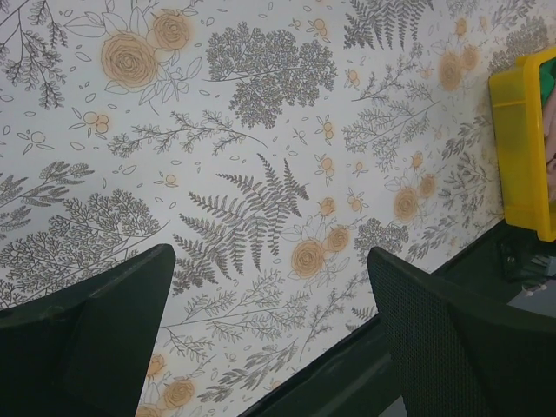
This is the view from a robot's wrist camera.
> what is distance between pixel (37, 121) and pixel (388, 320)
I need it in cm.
25.2
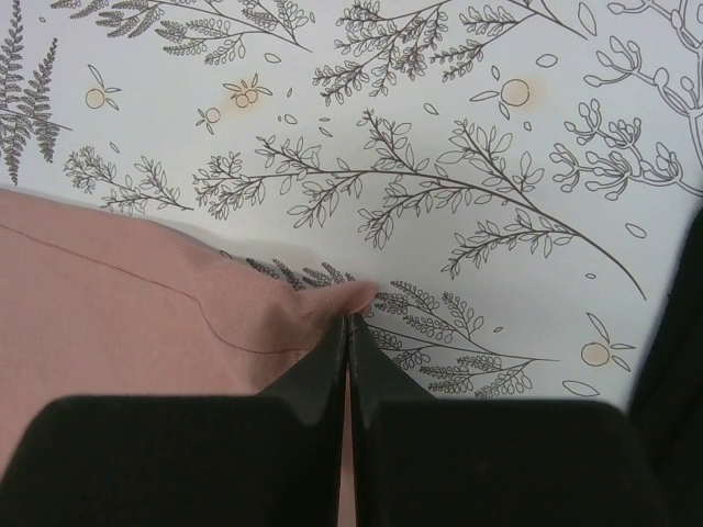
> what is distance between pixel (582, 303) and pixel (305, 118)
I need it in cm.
11.4
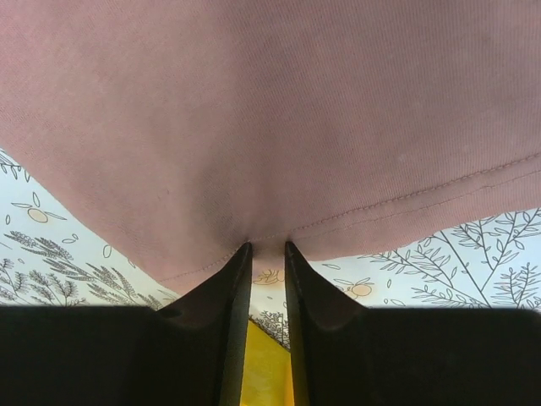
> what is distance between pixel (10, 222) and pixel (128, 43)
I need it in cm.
12.1
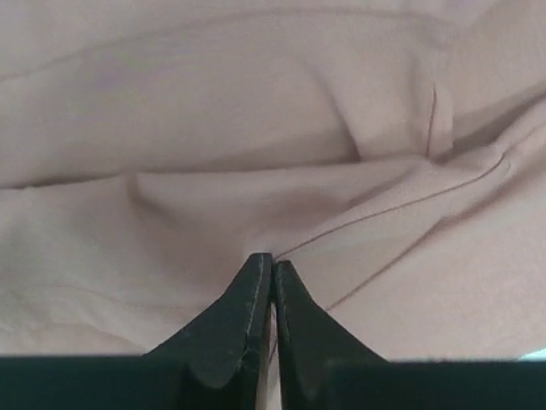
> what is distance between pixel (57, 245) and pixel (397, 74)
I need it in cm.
13.4
